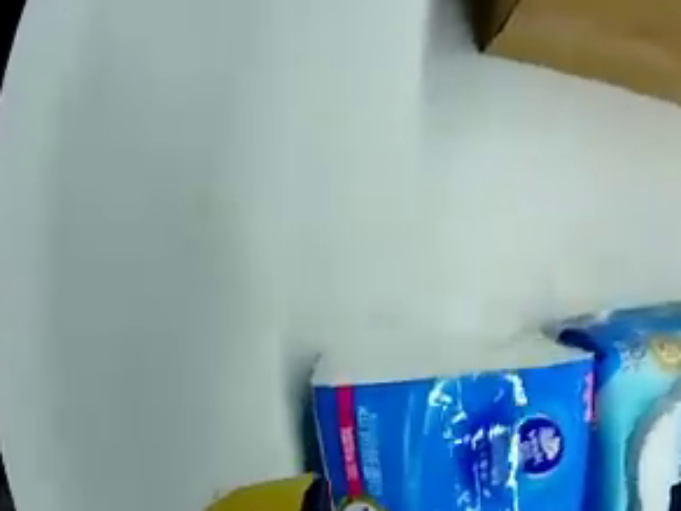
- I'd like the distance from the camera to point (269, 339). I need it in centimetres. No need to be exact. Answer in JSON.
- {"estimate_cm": 21}
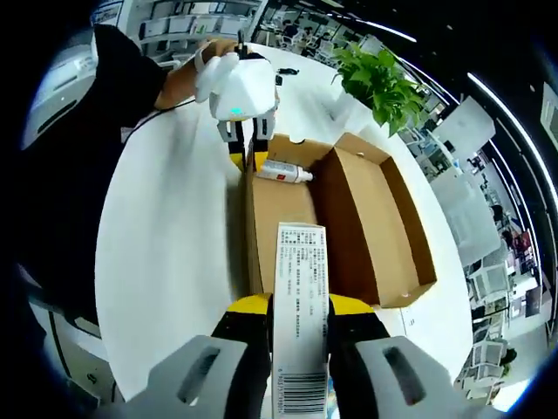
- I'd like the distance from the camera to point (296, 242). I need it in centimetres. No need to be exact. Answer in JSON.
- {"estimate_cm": 10}
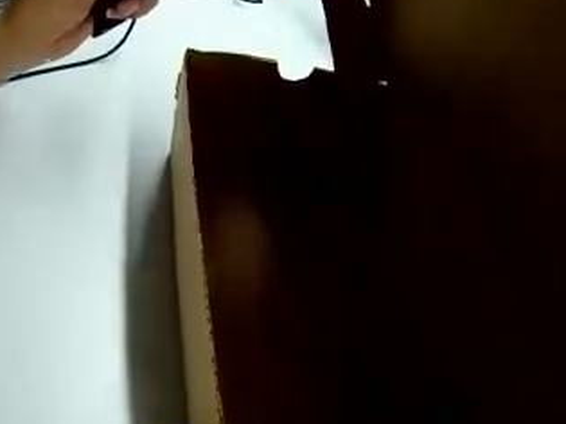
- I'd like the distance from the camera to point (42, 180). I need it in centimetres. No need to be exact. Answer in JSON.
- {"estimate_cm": 23}
